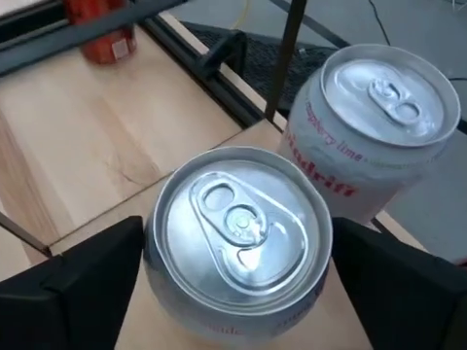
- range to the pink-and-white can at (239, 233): 92 mm
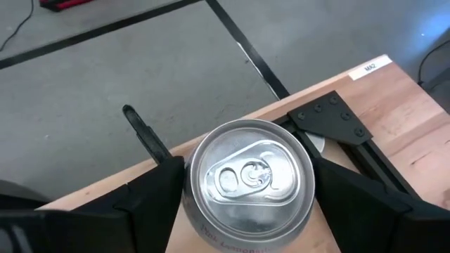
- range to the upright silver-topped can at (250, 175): 99 mm
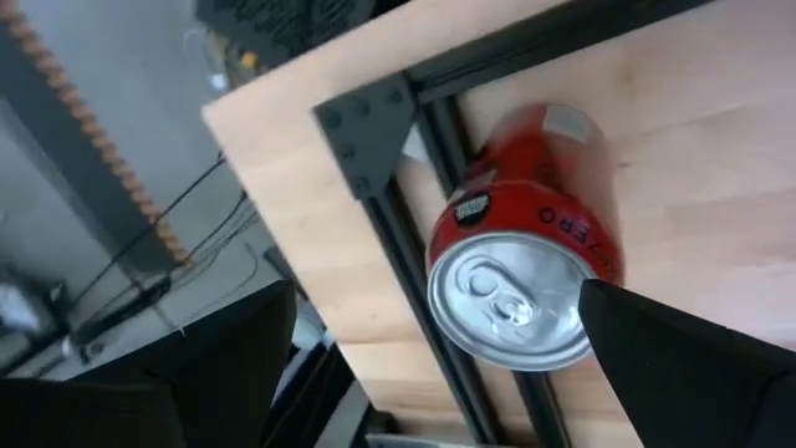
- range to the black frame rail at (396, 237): 321 mm
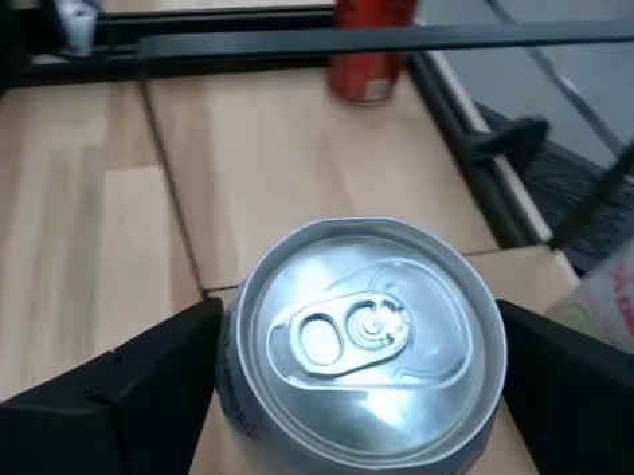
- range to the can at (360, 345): 87 mm
